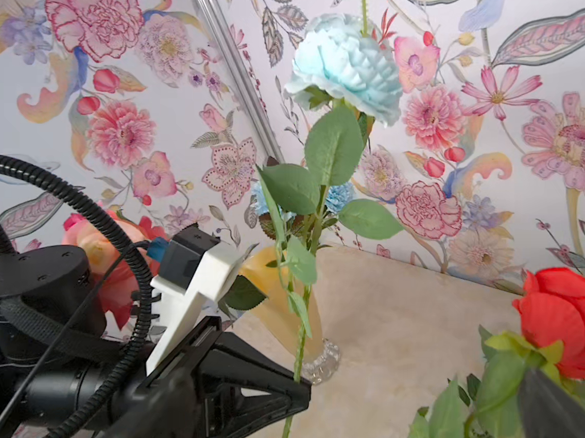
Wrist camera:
How far does the camera sit from the point at x=270, y=146? Tell me briefly.
=> 94.9 centimeters from the camera.
How far does the camera sit from the point at x=30, y=363? Tell me briefly.
=> 25.7 centimeters from the camera.
How far does the camera sit from the point at x=151, y=114? Tell me briefly.
=> 81.5 centimeters from the camera.
How far does the camera sit from the point at x=347, y=326? Tell me briefly.
=> 73.3 centimeters from the camera.
How far does the camera sit from the point at x=9, y=395? Tell me briefly.
=> 27.0 centimeters from the camera.
How far does the camera sit from the point at x=523, y=391? Tell me briefly.
=> 9.0 centimeters from the camera.
Camera distance of the point at x=231, y=40? Tell me briefly.
=> The point at x=231, y=40 sits about 85.5 centimeters away.
